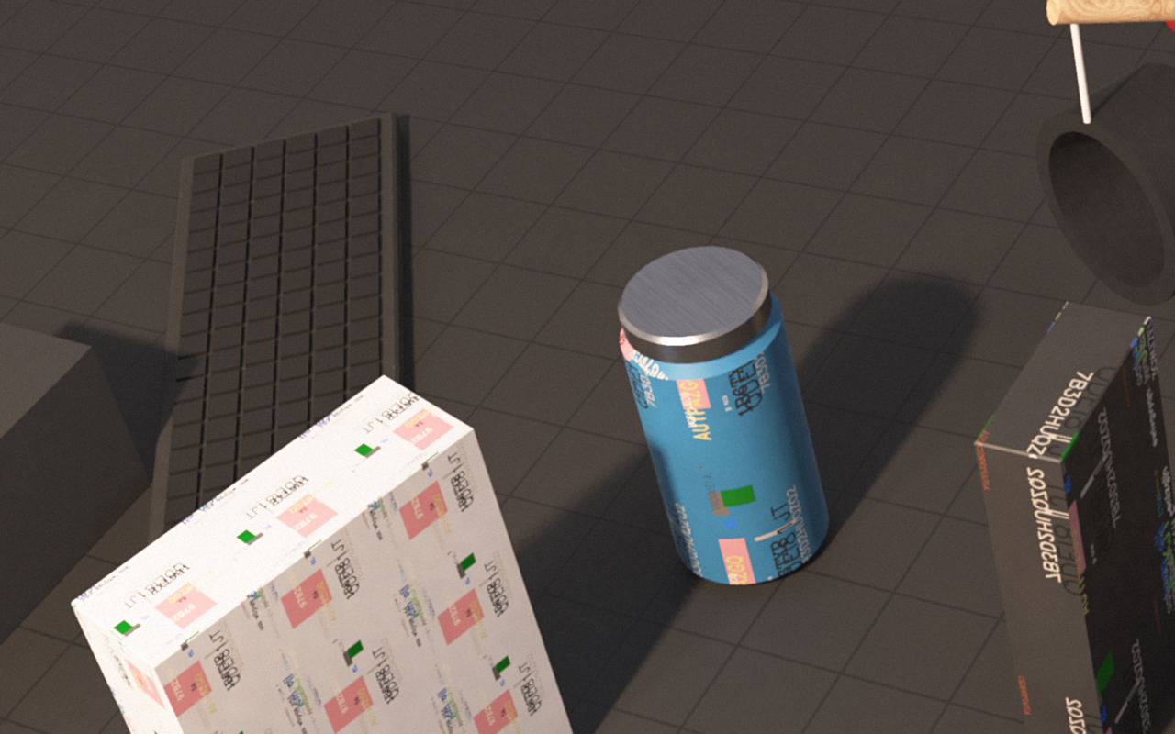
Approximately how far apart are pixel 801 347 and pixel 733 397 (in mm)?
207

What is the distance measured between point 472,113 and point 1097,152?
1.670 feet

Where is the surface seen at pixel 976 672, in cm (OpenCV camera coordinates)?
(17.0, 13.4, 126.7)

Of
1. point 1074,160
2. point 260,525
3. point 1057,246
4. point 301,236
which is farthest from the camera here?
point 301,236

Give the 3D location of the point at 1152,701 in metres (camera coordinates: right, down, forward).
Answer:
(0.238, 0.141, 1.218)

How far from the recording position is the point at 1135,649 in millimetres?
1188

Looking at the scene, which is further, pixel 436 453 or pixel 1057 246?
pixel 1057 246

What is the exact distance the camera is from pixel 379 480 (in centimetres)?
114.8

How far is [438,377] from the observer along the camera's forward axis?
151.0cm

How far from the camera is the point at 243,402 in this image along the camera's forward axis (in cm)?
150.2

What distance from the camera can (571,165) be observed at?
1.631 meters

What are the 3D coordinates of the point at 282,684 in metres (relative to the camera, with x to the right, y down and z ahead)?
(-0.121, 0.126, 1.143)

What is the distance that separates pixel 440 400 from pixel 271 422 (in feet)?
0.287

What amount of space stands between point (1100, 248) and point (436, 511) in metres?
0.329

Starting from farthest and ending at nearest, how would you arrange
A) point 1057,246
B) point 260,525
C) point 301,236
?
1. point 301,236
2. point 1057,246
3. point 260,525

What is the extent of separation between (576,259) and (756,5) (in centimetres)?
24.3

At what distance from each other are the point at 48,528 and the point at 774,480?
1.242ft

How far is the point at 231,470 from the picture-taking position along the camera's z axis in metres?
1.461

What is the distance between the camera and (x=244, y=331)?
5.099ft

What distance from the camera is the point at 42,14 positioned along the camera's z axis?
189.5 cm

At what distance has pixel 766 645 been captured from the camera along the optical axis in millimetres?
1308

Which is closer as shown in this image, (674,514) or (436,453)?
(436,453)
